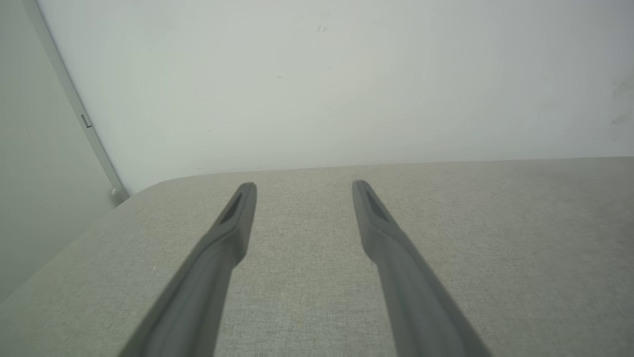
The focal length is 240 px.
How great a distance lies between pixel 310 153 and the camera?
0.647 metres

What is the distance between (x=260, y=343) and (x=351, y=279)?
9.8cm

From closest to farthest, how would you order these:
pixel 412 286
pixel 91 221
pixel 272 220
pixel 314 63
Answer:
pixel 412 286, pixel 272 220, pixel 314 63, pixel 91 221

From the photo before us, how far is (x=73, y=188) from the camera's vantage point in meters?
0.609

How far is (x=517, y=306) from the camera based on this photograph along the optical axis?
19.9 cm

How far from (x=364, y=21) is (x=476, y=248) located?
0.468 meters

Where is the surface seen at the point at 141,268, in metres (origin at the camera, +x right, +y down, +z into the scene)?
(-0.205, 0.116, 0.274)

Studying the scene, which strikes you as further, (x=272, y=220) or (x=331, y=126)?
(x=331, y=126)

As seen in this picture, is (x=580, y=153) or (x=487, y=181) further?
(x=580, y=153)

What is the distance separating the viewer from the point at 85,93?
2.035 feet

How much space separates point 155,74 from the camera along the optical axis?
22.95 inches

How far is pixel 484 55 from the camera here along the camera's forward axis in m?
0.516

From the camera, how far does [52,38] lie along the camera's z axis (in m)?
0.554

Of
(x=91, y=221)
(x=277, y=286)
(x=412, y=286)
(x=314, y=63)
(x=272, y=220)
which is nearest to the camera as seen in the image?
(x=412, y=286)

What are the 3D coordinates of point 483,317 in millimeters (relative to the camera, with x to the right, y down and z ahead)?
(139, 123, 195)

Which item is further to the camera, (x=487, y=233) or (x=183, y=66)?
(x=183, y=66)

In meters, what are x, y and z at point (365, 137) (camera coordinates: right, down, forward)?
(0.125, -0.083, 0.615)

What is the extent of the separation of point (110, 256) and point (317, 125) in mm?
466

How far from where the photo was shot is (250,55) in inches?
21.51

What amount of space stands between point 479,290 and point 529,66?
1.857ft

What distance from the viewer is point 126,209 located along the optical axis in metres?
0.416

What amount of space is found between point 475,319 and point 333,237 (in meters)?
0.154

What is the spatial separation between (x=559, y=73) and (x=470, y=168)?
37.3 cm
